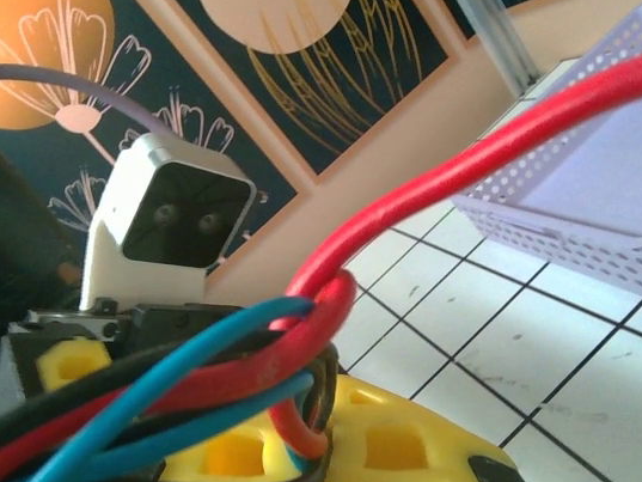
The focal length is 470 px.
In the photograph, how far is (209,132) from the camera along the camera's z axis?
70.4 centimetres

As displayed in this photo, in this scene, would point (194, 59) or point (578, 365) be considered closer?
point (578, 365)

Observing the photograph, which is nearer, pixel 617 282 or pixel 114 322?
pixel 114 322

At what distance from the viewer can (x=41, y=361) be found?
119 millimetres

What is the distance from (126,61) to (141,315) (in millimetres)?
588

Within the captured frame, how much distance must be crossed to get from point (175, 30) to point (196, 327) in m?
0.60

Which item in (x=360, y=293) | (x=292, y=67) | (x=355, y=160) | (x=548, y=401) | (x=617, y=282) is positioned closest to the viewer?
(x=548, y=401)

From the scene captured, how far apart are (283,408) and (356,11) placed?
782 millimetres

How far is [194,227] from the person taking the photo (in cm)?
17.8

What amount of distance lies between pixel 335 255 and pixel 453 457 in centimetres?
3.1

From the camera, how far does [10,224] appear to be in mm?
201

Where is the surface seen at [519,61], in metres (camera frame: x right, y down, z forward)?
(0.346, -0.314, 0.825)

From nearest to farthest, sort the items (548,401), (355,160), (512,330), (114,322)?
(114,322) < (548,401) < (512,330) < (355,160)

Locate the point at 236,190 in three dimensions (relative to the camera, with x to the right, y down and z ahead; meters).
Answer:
(-0.032, -0.019, 0.178)

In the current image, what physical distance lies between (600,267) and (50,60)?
68.4cm

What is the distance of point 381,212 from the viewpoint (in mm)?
61

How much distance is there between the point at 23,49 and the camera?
23.67 inches

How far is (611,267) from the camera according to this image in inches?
14.35

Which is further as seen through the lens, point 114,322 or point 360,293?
point 360,293

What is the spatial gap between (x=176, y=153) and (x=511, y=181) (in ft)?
1.54

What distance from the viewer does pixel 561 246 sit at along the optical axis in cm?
40.2

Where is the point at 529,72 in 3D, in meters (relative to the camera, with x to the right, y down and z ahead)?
(0.366, -0.297, 0.833)

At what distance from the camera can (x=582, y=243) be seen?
363 millimetres
